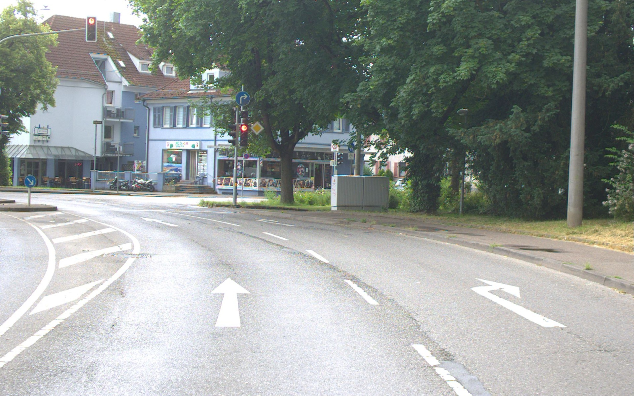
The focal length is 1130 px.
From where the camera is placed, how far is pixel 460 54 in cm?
2811

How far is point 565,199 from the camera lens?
2903 centimetres

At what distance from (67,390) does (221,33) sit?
91.2ft

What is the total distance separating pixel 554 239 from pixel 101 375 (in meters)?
16.7

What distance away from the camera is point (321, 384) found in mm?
8102

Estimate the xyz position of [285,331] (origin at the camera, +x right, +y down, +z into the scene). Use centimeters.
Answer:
(-28, 132, 1093)

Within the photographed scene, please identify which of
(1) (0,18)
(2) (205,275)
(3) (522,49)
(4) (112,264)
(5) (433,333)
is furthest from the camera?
(1) (0,18)

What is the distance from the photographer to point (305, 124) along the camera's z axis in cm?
4927

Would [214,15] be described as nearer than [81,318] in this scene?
No

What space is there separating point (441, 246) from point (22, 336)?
14122mm

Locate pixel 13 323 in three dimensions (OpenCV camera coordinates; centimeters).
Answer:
(-293, 126, 1101)

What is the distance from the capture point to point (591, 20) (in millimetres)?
25441

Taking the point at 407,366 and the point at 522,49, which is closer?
the point at 407,366

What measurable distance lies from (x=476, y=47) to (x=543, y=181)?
3854 mm

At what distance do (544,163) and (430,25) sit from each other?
6130 mm

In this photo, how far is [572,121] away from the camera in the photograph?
29387 mm

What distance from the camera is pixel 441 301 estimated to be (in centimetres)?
1334

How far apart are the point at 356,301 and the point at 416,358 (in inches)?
159

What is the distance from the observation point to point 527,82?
2730 centimetres

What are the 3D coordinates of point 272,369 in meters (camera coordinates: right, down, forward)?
(-0.33, 1.34, 8.71)

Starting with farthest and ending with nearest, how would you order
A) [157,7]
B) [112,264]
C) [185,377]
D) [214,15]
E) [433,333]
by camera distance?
1. [157,7]
2. [214,15]
3. [112,264]
4. [433,333]
5. [185,377]

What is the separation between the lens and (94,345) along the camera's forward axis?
968 centimetres
